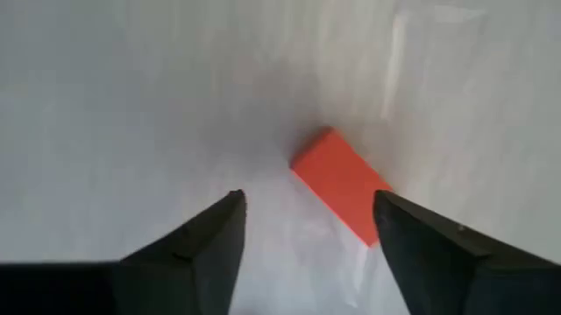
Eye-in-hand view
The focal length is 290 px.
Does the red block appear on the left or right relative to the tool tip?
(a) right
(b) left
(a)
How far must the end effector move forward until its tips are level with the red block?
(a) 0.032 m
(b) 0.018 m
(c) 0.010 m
(a)
